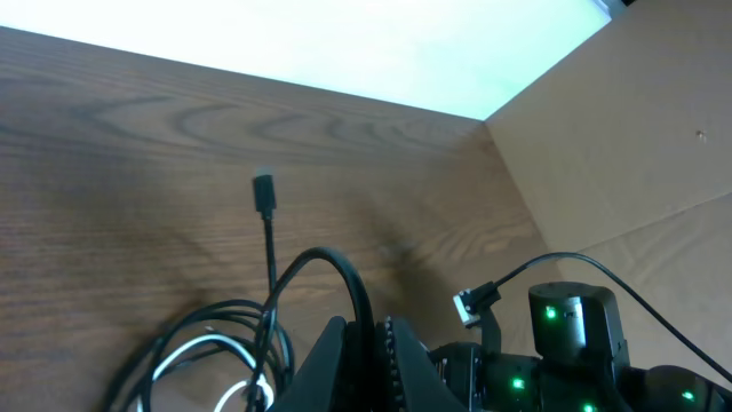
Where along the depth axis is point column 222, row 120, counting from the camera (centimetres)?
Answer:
I'd say 49.6 cm.
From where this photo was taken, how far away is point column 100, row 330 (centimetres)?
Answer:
Depth: 32.0 cm.
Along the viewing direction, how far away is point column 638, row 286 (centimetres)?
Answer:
77.2 cm.
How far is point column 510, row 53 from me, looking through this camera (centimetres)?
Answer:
That's 76.2 cm.
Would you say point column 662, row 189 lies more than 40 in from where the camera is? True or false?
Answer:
False.
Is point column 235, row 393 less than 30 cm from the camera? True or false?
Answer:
False.
